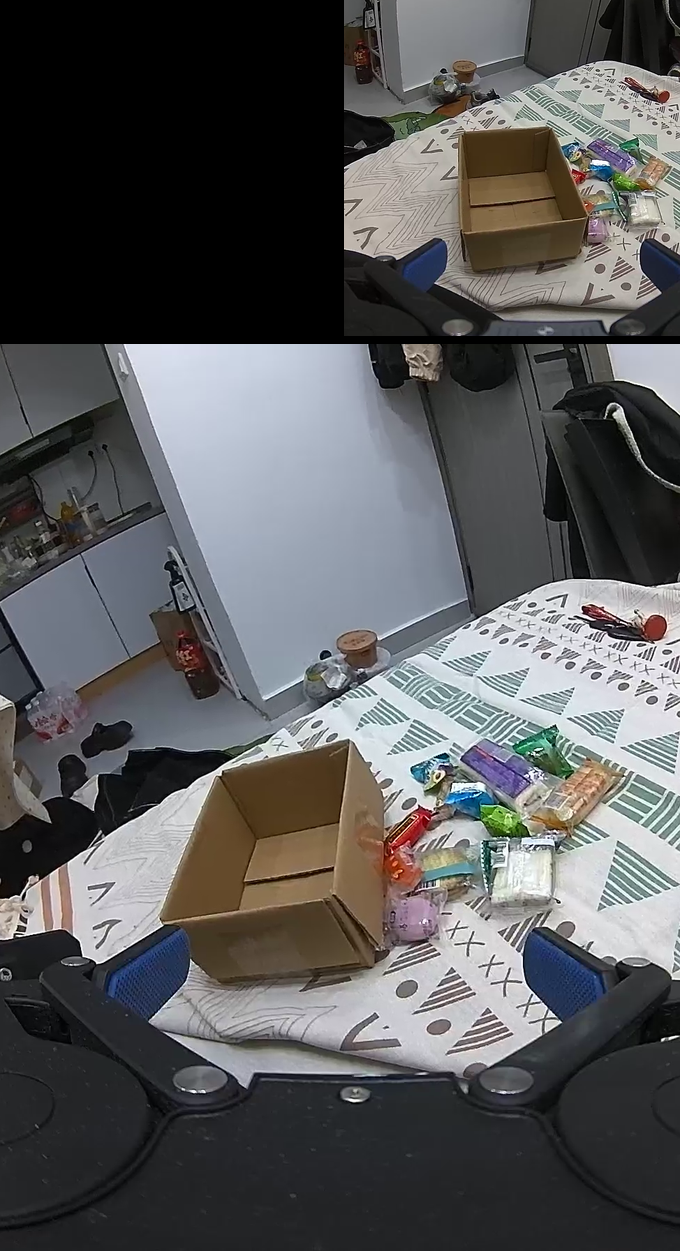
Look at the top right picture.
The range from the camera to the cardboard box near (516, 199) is 48 centimetres.
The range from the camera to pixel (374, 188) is 48 centimetres.
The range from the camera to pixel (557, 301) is 33 centimetres.
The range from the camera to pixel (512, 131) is 49 centimetres.
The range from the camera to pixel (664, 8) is 86 centimetres.
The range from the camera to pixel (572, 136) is 63 centimetres.
